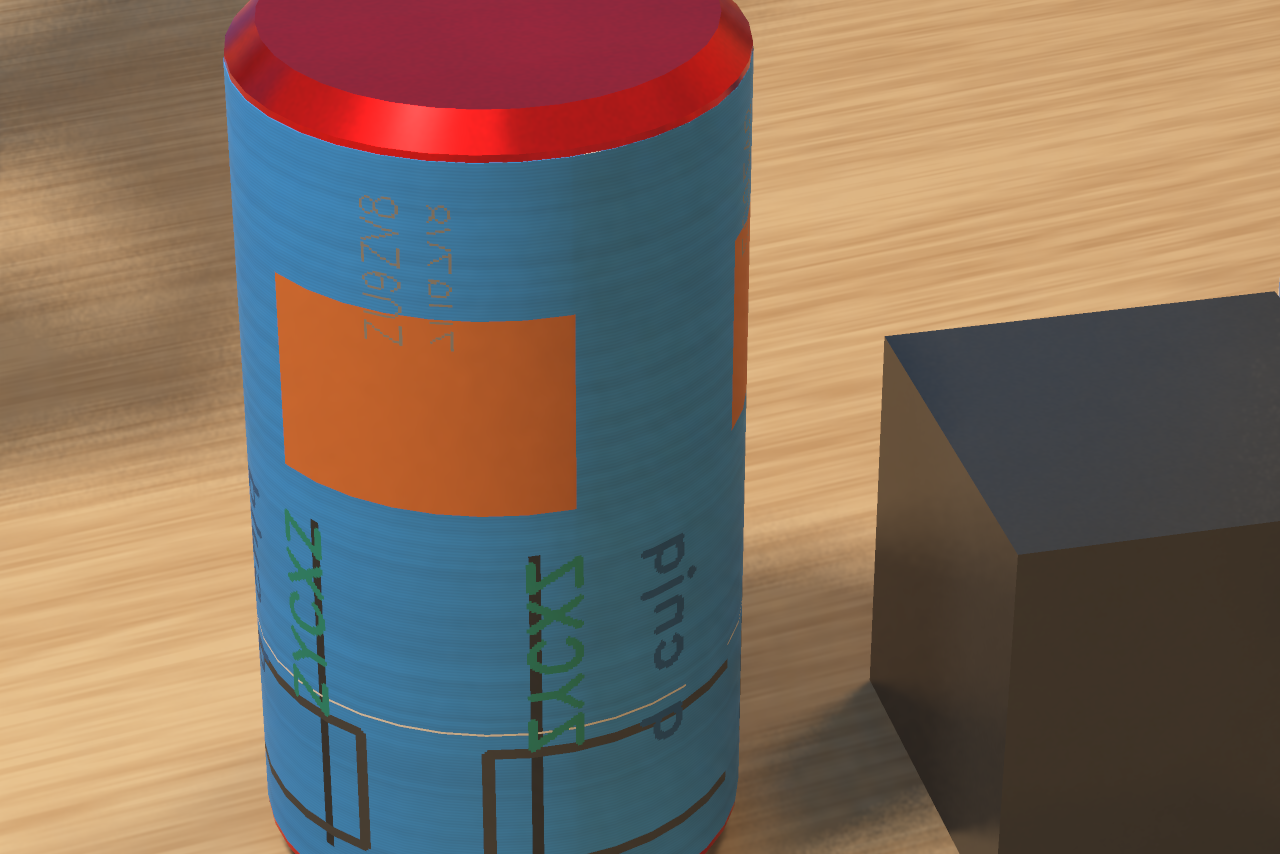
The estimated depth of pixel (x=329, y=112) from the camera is 428 millimeters.
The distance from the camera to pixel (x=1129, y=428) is 486 millimeters.
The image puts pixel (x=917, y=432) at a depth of 497 millimeters.
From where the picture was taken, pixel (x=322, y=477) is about 453 millimeters away.
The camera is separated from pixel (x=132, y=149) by 690 millimeters.
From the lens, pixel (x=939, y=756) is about 505 millimeters away.
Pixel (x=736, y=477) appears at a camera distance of 473 millimeters.
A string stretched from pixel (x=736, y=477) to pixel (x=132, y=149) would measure 250 millimeters.
